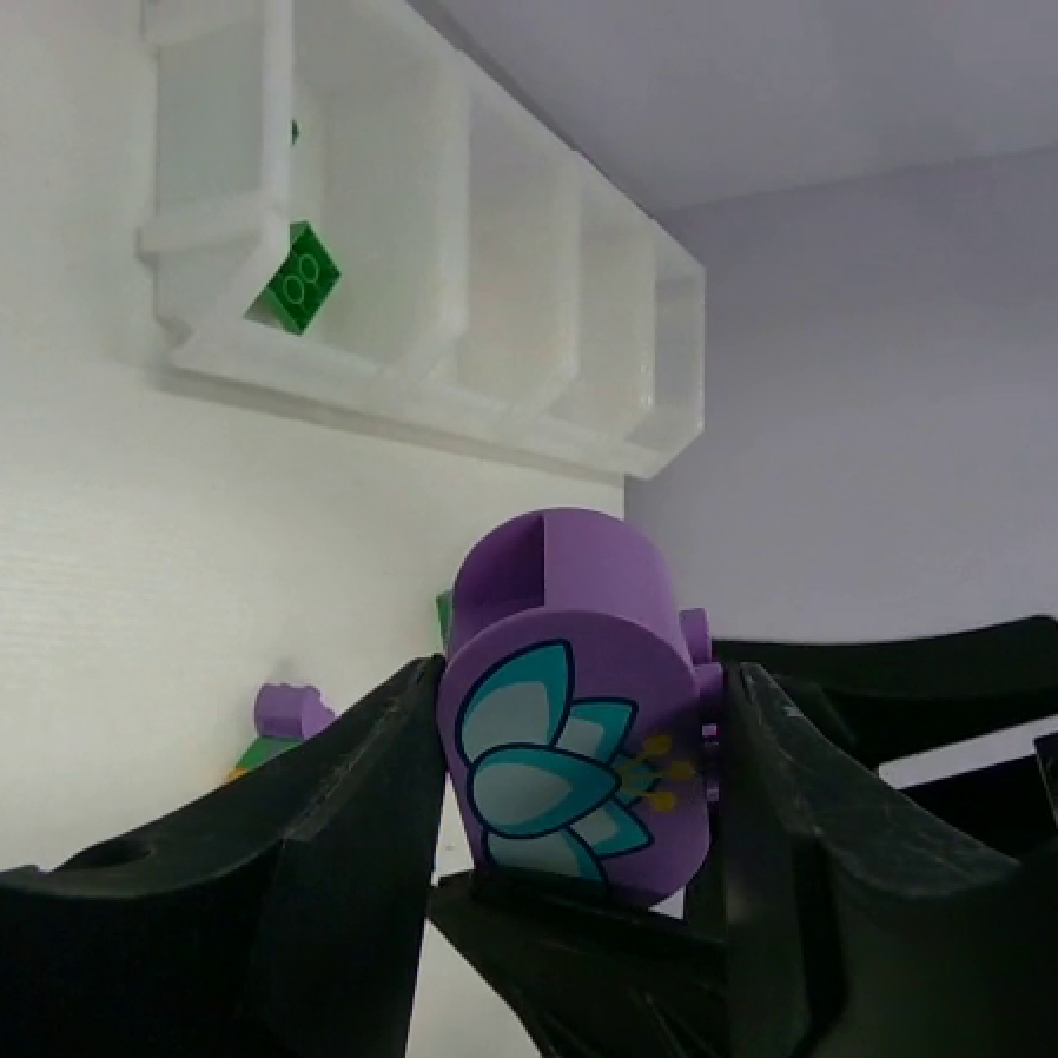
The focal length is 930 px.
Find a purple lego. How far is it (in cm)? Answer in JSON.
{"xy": [580, 684], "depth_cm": 12.8}
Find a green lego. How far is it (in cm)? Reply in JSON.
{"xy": [309, 272], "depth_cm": 43.9}
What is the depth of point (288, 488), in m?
0.461
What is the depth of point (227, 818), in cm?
8.4
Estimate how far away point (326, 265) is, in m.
0.449
